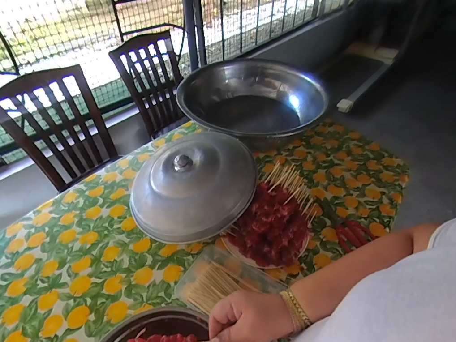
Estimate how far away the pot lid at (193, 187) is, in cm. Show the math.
Edges: (131, 187), (255, 187)
True size ~ 33.6 cm
Size in pixels = 255 - 131 = 124 px
Focal length ~ 260 px
Depth = focal length * true size / size in pixels = 260 * 33.6 / 124 = 70.5 cm
